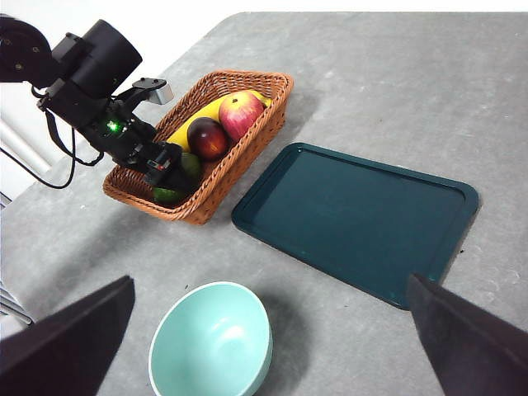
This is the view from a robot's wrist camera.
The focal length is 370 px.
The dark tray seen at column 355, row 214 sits 13 inches from the gripper's fingertips.
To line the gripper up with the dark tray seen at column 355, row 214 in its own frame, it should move 4 inches right and 4 inches down.
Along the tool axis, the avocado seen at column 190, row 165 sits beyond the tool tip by 16 inches.
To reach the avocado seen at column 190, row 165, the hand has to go left.
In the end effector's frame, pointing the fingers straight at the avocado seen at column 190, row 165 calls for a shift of 4 inches left and 3 inches down.
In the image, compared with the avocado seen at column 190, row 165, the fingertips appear lower.
